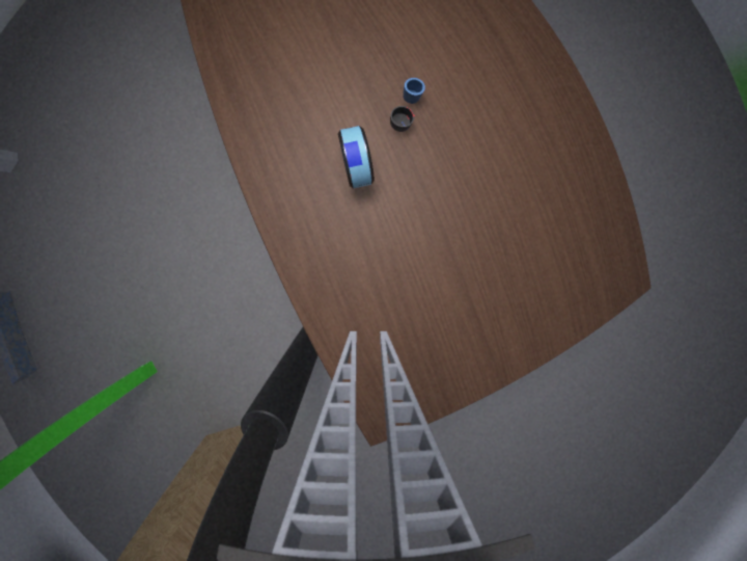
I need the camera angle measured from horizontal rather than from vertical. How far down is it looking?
82 degrees.
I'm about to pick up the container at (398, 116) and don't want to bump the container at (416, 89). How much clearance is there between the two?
2 centimetres.
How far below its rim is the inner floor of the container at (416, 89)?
3 centimetres.
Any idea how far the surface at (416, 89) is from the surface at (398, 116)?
6 centimetres.
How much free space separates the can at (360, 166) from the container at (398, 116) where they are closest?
5 centimetres.
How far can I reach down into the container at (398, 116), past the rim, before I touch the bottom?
2 centimetres.
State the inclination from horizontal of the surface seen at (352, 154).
9 degrees.
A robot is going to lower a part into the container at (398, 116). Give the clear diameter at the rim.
3 centimetres.
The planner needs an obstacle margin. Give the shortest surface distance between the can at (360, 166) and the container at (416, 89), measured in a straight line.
10 centimetres.
